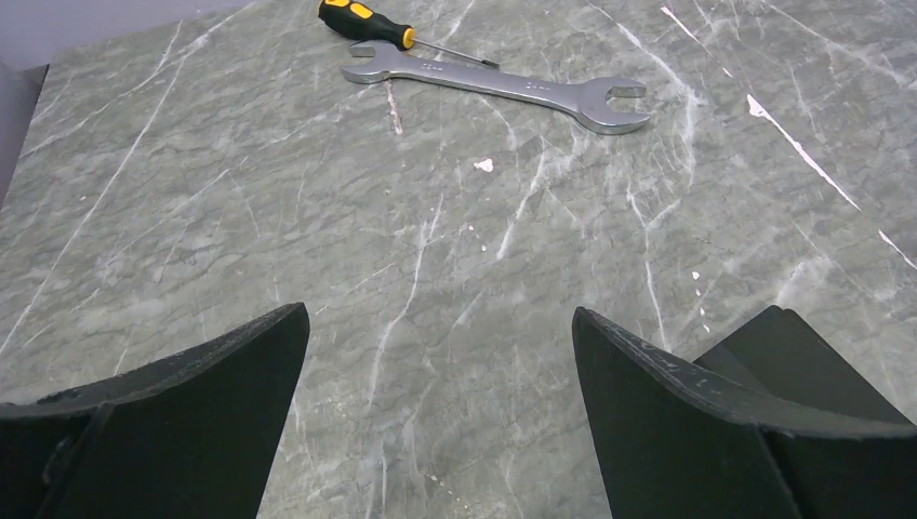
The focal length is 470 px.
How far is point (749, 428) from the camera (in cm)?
6.1
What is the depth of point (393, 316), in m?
0.246
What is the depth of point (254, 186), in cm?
30.5
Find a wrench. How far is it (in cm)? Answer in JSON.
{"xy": [581, 100], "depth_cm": 30.7}
